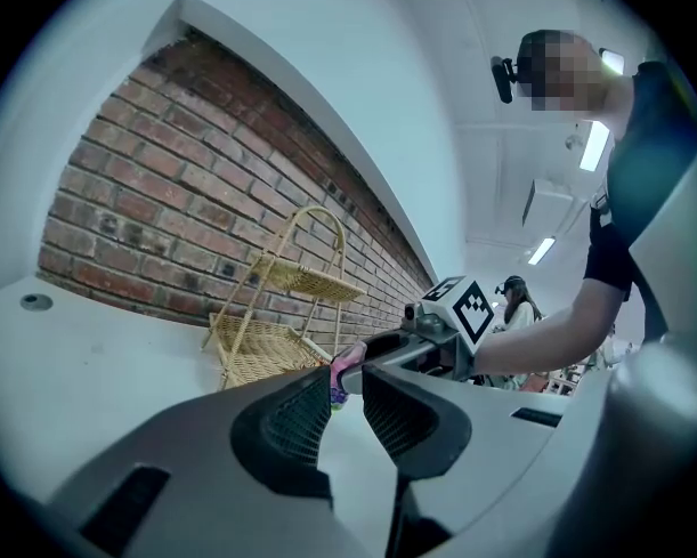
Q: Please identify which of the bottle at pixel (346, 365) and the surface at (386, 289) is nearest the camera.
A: the bottle at pixel (346, 365)
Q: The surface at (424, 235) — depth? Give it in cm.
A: 108.0 cm
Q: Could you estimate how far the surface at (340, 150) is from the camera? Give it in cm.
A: 54.4 cm
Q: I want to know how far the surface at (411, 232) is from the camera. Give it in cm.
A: 97.1 cm
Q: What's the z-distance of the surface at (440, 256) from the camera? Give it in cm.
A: 155.8 cm
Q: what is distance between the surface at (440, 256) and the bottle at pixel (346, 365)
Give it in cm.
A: 168.7 cm
